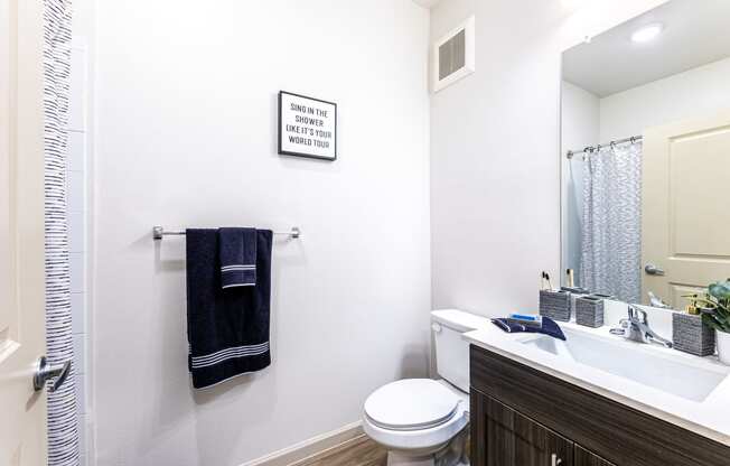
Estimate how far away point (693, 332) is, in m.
0.967
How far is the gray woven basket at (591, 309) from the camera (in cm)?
126.0
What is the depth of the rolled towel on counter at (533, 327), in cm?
124.3
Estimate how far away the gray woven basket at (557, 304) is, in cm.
135.7
